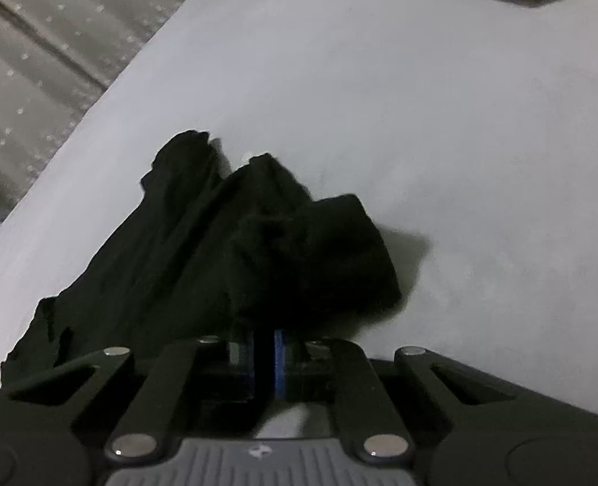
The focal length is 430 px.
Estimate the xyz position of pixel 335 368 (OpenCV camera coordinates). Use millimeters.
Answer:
(8, 27, 88)

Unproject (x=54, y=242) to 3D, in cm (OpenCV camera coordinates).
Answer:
(-35.1, 0.3, 54.6)

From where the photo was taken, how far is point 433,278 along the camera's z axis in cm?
13.3

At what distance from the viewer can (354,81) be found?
228 mm

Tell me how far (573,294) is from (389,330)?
0.191 feet

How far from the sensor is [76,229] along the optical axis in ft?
1.59

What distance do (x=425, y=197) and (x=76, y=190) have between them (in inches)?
24.49

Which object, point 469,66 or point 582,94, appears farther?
point 469,66

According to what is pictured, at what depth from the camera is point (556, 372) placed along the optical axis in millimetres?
91

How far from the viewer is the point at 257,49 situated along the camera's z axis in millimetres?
374

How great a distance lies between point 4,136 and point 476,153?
277.6 cm

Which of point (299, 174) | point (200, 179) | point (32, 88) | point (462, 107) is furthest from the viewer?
point (32, 88)

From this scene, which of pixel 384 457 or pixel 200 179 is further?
pixel 200 179

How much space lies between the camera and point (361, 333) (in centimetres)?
13.0

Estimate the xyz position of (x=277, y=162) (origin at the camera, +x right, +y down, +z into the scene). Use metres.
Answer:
(-0.011, -0.043, 0.225)

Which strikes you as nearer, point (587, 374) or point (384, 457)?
point (384, 457)

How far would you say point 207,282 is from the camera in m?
0.19

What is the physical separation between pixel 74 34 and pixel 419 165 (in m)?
2.46

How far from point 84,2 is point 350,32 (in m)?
2.30

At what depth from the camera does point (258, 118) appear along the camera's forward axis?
287 mm

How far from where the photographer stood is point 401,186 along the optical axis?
164 millimetres

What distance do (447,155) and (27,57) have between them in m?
2.58

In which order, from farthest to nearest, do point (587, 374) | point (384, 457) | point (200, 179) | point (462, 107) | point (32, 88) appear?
point (32, 88)
point (200, 179)
point (462, 107)
point (587, 374)
point (384, 457)
